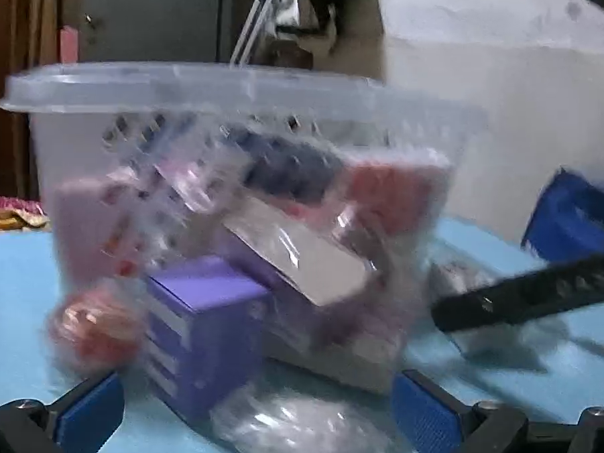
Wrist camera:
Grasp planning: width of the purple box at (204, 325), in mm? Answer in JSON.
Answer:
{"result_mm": 49}
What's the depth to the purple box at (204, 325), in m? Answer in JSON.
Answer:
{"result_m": 0.181}
